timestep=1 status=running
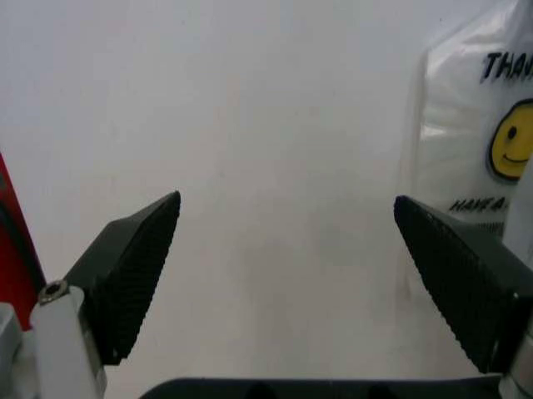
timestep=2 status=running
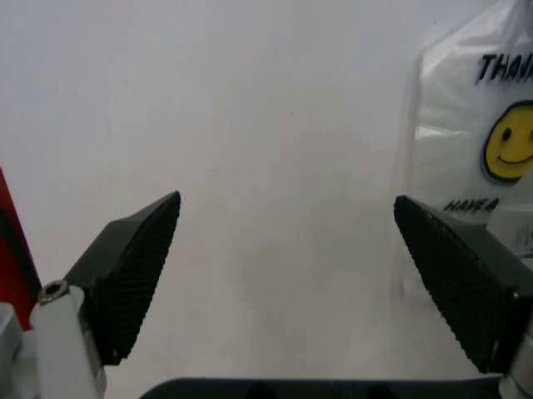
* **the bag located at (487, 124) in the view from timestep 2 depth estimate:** 40.8 cm
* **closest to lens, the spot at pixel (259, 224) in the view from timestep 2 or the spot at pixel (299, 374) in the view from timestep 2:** The spot at pixel (259, 224) in the view from timestep 2
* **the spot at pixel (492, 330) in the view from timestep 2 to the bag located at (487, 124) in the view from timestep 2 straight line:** 44.5 cm
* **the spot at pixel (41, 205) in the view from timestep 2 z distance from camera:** 43.9 cm
